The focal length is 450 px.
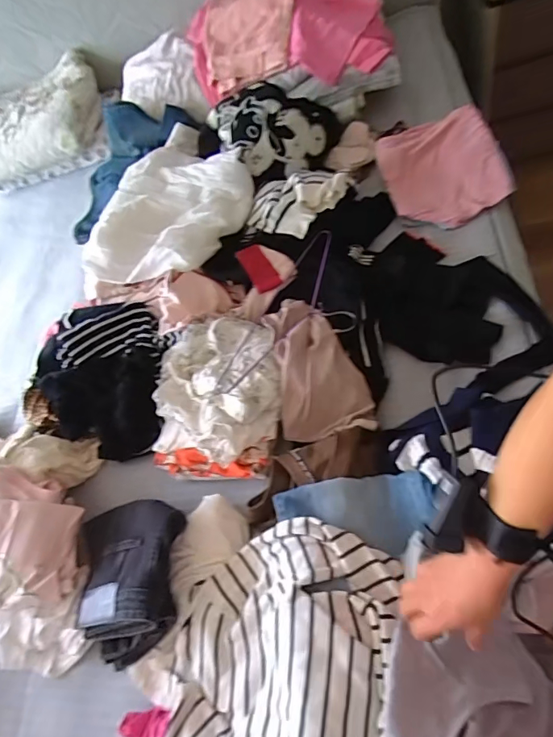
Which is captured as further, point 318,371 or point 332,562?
point 318,371

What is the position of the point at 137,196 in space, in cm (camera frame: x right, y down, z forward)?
(-31.0, -38.4, 100.5)

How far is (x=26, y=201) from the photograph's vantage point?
4.679 ft

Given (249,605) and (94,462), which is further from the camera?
(94,462)

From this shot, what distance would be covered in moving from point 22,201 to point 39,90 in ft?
1.147

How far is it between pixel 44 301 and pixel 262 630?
96.1cm

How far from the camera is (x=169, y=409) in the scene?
779 millimetres

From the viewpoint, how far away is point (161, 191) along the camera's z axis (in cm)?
100.9

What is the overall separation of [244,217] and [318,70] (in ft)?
1.356

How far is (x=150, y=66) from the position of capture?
120.6cm

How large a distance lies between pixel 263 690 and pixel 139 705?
223 mm

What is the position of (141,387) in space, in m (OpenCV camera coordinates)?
(-0.249, 0.035, 0.831)

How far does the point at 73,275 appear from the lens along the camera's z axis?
113.4 centimetres

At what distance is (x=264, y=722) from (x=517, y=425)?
472mm

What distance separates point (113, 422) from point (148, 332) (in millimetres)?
188

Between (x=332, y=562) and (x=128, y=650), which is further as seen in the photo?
(x=128, y=650)

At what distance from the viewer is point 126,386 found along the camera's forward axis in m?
0.818

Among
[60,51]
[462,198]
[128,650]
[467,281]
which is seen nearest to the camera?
[128,650]

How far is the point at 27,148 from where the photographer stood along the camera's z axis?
1316 mm

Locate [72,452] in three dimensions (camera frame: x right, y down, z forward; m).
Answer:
(-0.386, 0.159, 0.851)

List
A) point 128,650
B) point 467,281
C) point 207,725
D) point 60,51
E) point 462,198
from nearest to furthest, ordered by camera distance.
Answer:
point 207,725
point 128,650
point 467,281
point 462,198
point 60,51

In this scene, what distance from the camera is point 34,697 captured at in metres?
0.704

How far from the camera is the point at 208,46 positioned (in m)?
1.114
